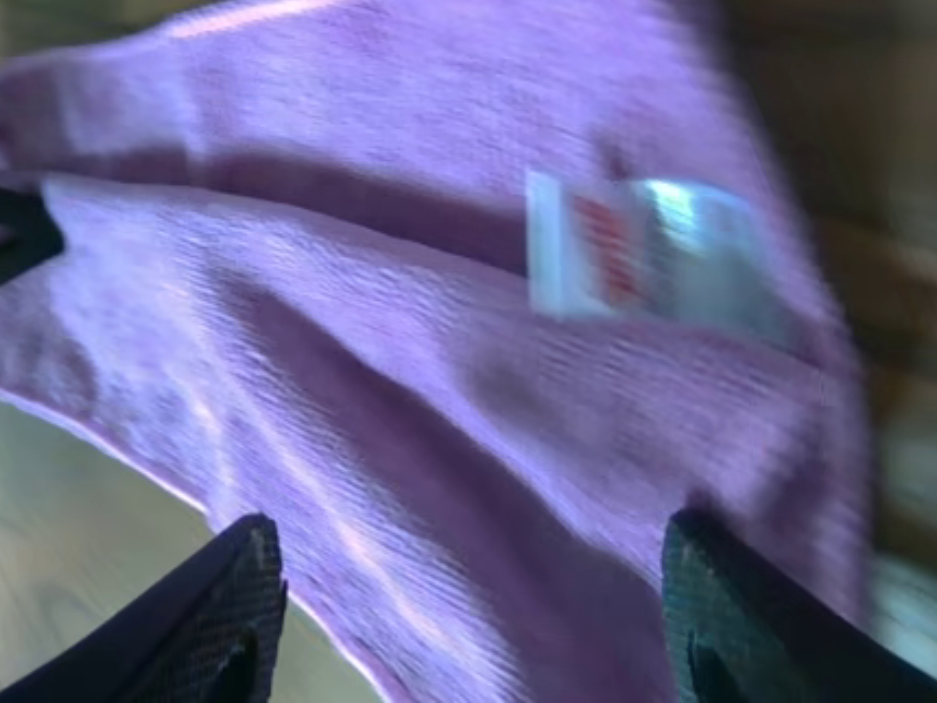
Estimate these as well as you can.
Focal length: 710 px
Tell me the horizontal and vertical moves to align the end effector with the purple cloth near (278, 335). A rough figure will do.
Left 0.04 m; up 0.00 m.
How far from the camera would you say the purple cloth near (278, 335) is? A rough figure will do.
Roughly 0.15 m.
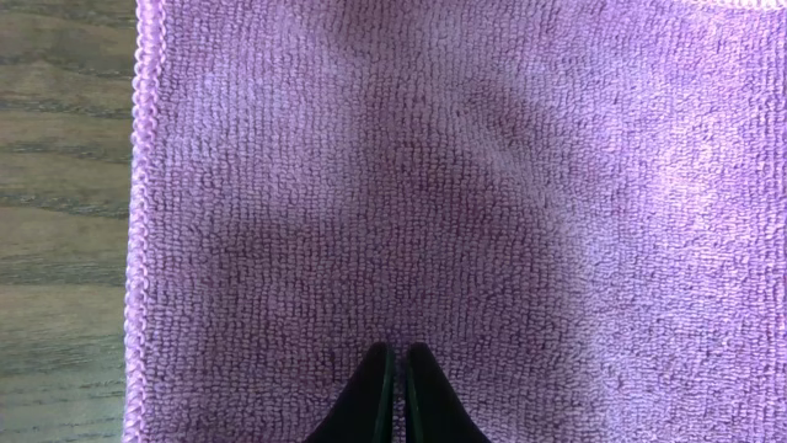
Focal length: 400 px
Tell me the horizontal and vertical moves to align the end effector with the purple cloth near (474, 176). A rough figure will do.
Right 0.02 m; up 0.04 m.
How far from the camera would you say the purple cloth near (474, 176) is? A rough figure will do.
Roughly 0.10 m.
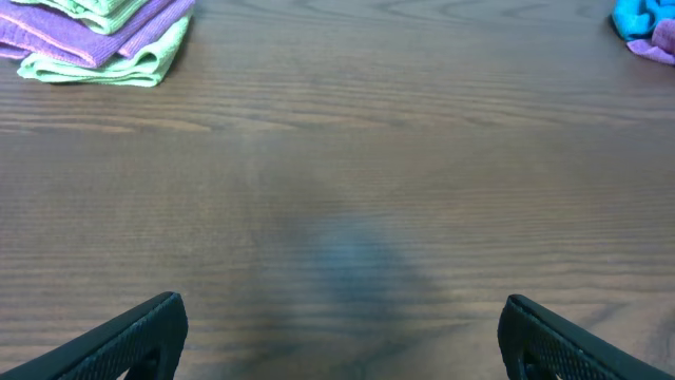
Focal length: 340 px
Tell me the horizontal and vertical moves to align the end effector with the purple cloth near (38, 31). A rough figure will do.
Left 0.25 m; up 0.07 m.
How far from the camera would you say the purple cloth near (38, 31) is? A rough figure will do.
Roughly 0.28 m.
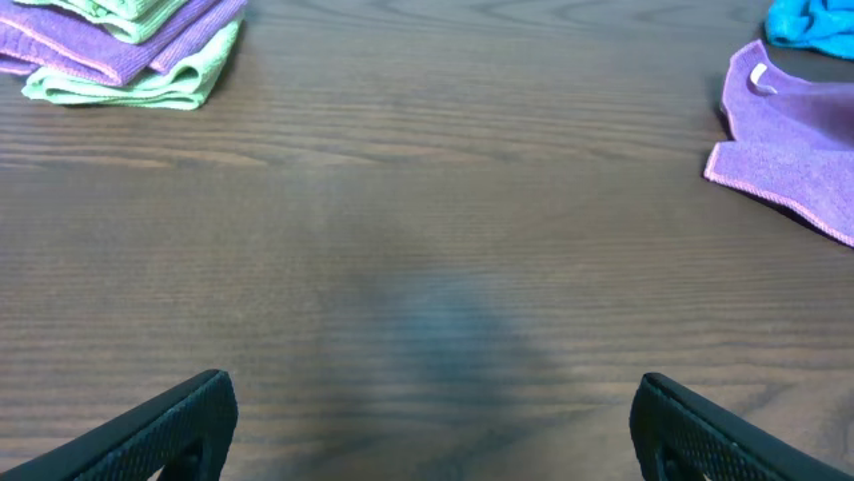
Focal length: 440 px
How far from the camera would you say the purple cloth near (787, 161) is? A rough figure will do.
Roughly 0.34 m.
